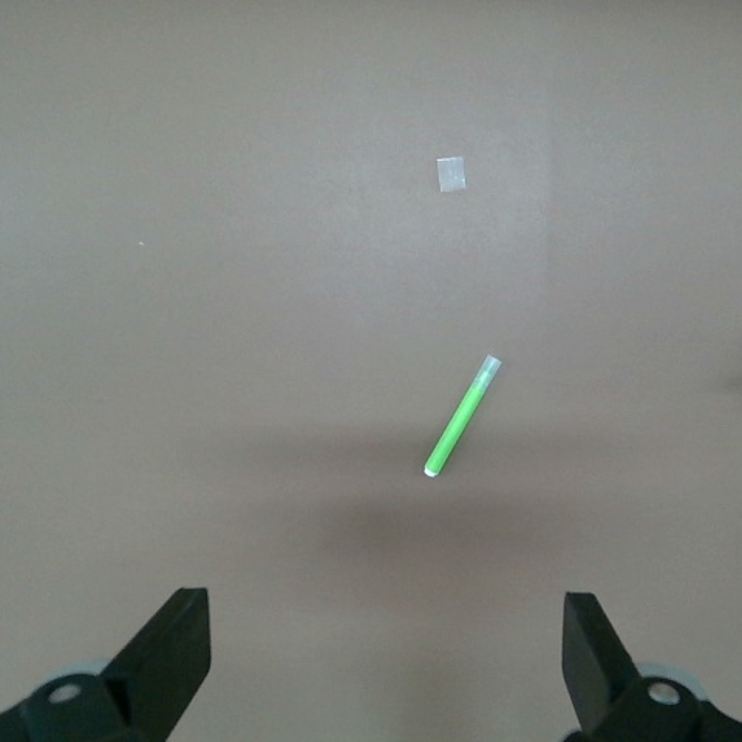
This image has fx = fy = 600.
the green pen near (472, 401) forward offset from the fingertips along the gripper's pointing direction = 16.4 inches
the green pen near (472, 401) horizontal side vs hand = right
